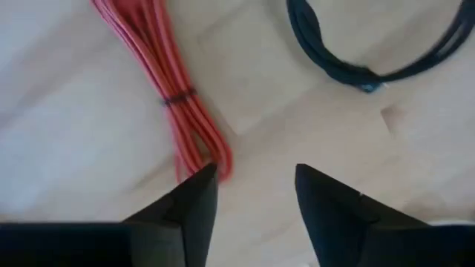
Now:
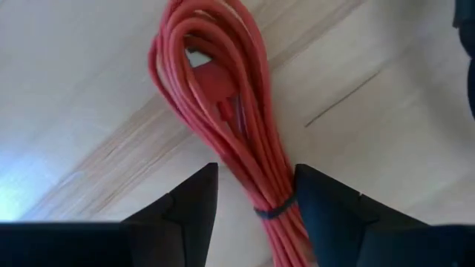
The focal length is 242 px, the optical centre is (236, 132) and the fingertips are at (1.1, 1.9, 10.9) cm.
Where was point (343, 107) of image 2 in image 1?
[224, 32]
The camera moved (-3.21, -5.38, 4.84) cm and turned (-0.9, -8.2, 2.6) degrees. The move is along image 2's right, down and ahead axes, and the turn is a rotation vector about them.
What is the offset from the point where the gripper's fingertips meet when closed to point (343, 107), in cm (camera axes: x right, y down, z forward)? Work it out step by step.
In image 1: (224, 32)
Lens distortion: small
With the camera's turn undone = (224, 32) rotated by (0.9, 8.2, -2.6) degrees = (254, 27)
Shift in x = 254 − 343 = -89 px
Pixels from centre = 254 − 236 = 18 px
Depth = (focal length × move right − pixels from centre × move ahead) ÷ shift = (242 × (-3.21) − 18 × 4.84) ÷ (-89) = (-776.82 − 87.12) ÷ (-89) = -863.94 ÷ (-89) = 9.7 cm
Right of the camera = (x − centre x) × depth ÷ focal length = (343 − 236) × 9.7 ÷ 242 = 4.3 cm
Down from the camera = (y − centre y) × depth ÷ focal length = (107 − 132) × 9.7 ÷ 242 = -1.0 cm
From the fingertips = (right, down, depth) − fingertips = (4.3, -1.0, 9.7) − (1.1, 1.9, 10.9) = (3.2, -2.9, -1.2) cm
Between the fingers? no
